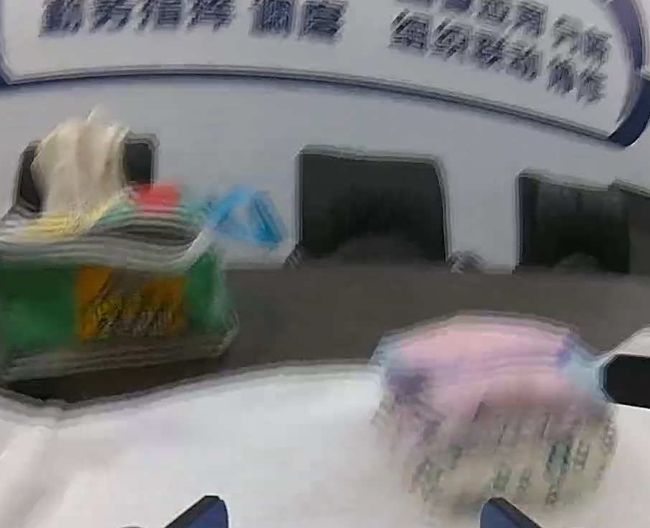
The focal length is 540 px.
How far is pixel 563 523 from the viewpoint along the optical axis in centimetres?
34.2

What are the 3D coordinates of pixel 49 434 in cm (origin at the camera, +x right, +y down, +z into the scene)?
(-22.3, 12.5, 37.1)

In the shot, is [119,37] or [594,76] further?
[594,76]

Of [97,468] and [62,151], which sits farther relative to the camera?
[62,151]

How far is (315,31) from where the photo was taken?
91.96 inches

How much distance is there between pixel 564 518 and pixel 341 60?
7.762 ft

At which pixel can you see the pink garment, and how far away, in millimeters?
(489,397), 341 millimeters

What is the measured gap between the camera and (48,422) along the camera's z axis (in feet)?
1.254

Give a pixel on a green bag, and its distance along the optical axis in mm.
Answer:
(113, 300), 540 mm

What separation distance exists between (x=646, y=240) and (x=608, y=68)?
1.064 metres

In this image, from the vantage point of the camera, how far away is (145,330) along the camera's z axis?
0.564 m

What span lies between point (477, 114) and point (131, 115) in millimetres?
1676

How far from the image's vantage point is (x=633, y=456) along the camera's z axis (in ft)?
1.425

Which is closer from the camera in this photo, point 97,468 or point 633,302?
point 97,468

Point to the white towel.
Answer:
[185,458]

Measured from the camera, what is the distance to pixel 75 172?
1501 millimetres

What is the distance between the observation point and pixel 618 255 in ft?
5.501

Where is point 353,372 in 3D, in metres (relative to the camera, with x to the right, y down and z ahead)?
(0.029, 0.112, 0.546)

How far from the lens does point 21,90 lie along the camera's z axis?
6.723 ft

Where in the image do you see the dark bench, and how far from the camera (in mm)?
[428, 308], 799 mm

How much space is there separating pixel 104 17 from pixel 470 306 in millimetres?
2115
